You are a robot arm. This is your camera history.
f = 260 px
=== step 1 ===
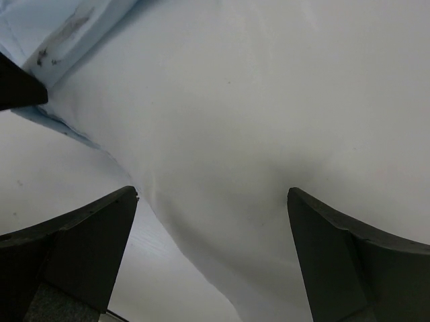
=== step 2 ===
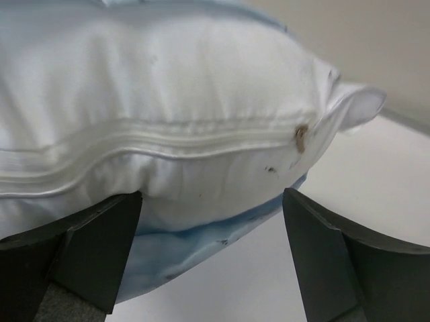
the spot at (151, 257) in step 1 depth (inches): 12.9
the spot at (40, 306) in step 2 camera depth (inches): 2.7
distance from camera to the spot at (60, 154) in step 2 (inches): 4.8
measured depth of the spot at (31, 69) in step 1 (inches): 7.8
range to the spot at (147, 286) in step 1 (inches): 12.8
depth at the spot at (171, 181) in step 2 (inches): 5.6
